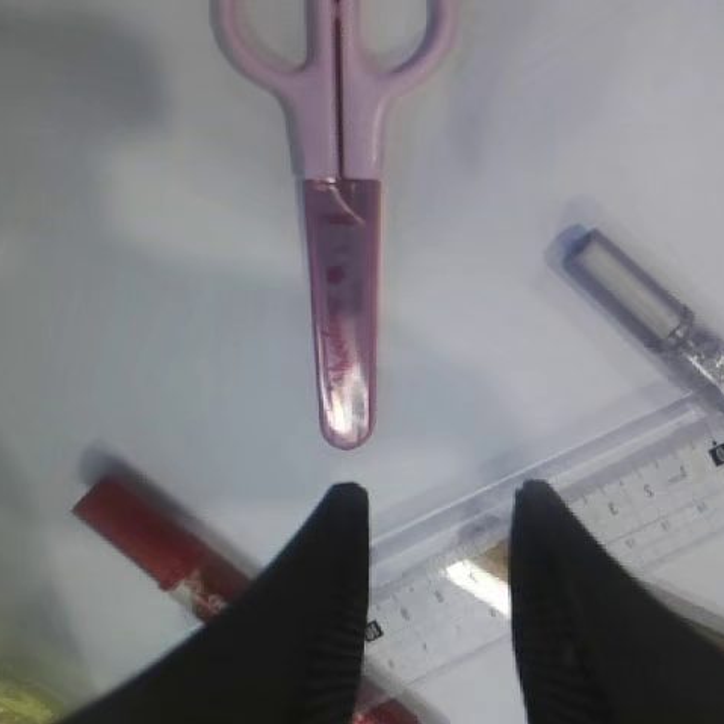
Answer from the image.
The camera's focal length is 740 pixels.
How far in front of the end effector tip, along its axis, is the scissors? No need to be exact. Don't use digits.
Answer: eight centimetres
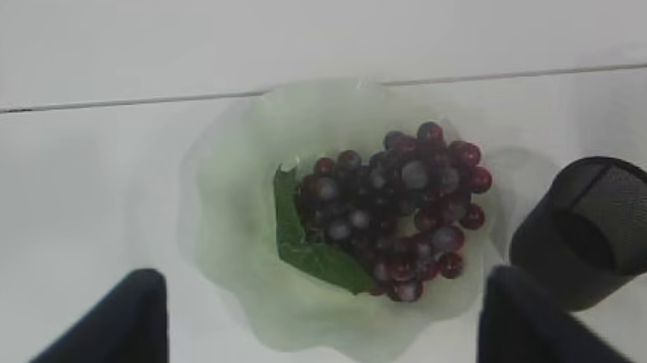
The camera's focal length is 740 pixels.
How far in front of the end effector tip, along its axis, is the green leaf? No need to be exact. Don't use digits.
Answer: thirty-five centimetres
